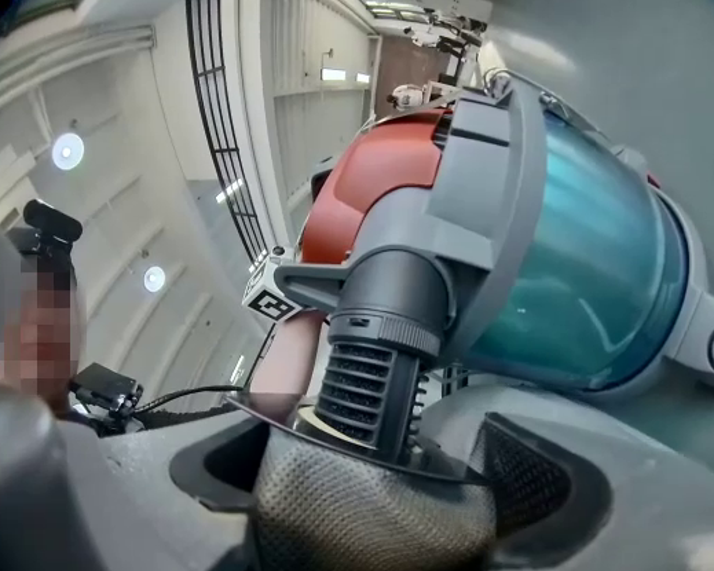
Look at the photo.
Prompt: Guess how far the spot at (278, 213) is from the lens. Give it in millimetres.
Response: 3469 millimetres or so.

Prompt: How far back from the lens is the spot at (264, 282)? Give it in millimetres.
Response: The camera is 274 millimetres from the spot at (264, 282).

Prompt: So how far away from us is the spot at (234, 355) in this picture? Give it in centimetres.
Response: Depth: 764.7 centimetres.

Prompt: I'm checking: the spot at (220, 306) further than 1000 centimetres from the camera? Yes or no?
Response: no

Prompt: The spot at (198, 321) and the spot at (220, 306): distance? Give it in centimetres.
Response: The distance is about 102.4 centimetres.

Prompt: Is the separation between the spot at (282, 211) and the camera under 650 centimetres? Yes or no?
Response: yes

